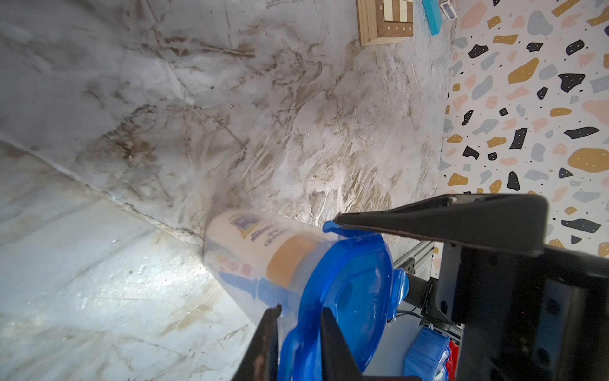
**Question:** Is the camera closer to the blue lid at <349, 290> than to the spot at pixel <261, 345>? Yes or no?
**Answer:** No.

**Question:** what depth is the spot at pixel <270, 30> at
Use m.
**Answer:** 0.217 metres.

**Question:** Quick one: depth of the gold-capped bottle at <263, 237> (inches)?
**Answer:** 5.6 inches.

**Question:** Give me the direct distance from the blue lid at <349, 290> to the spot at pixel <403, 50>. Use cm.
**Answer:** 46.5 centimetres.

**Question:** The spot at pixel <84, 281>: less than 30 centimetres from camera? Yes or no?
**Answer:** Yes.

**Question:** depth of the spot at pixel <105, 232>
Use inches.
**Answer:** 5.9 inches.

